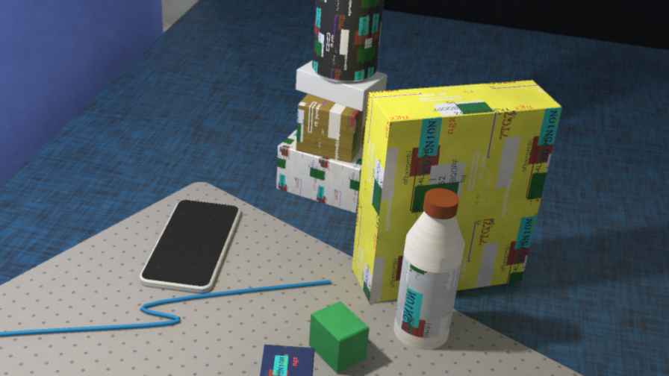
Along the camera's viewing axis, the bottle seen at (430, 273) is 29.9 in out.
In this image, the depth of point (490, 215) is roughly 33.2 in.
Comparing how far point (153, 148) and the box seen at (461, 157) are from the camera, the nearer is the box seen at (461, 157).
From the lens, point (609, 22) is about 58.7 in away.
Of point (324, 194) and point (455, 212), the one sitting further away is point (324, 194).
